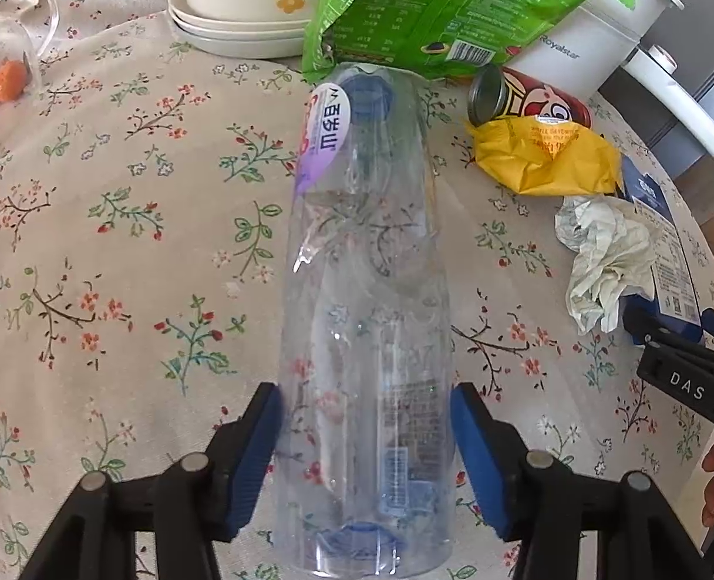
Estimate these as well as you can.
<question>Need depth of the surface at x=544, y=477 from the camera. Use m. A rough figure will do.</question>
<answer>0.07 metres</answer>
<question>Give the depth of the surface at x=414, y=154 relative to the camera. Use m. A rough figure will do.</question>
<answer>0.16 metres</answer>
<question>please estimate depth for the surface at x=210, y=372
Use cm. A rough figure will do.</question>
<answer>14 centimetres</answer>
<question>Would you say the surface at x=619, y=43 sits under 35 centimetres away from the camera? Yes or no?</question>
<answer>yes</answer>
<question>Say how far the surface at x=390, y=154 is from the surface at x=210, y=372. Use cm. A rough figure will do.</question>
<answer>12 centimetres</answer>
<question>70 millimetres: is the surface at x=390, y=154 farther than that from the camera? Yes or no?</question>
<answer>yes</answer>
